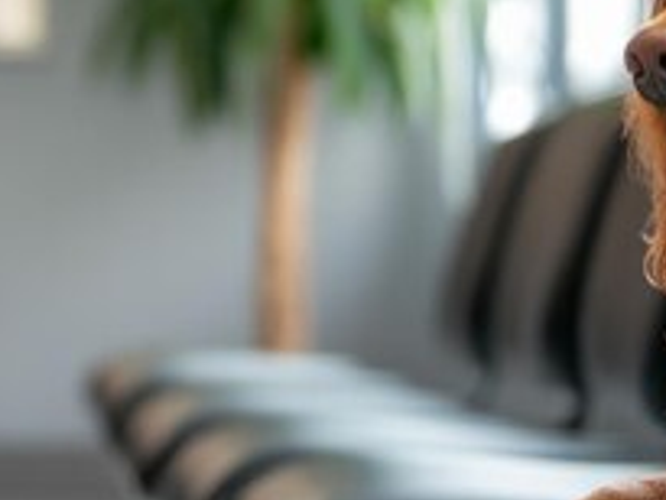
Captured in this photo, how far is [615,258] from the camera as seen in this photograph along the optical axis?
3304 mm

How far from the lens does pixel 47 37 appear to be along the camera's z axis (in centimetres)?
714

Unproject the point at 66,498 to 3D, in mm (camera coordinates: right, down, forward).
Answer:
(-687, 640, 6654)

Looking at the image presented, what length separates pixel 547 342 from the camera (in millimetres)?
3669

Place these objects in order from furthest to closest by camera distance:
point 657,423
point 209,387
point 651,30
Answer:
point 209,387 → point 657,423 → point 651,30

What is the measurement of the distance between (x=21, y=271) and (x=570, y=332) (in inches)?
147

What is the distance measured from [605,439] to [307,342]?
11.5 ft

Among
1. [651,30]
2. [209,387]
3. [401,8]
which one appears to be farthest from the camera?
[401,8]

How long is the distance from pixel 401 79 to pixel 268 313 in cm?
68

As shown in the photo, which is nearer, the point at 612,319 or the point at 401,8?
the point at 612,319

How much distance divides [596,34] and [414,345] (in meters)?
1.47

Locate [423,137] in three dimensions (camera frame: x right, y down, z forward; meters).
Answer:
(0.25, -0.31, 7.22)

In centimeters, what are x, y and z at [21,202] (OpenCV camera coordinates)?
(-87, -13, 717)

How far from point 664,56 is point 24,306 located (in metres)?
5.76

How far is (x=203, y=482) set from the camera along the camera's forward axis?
3.03m

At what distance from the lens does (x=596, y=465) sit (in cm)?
280

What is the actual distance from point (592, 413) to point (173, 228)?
3748 mm

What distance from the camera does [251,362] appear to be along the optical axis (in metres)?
4.74

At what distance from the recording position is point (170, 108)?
7162 mm

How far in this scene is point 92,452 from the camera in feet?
23.4

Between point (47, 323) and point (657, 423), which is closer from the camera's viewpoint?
point (657, 423)

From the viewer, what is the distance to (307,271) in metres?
7.17
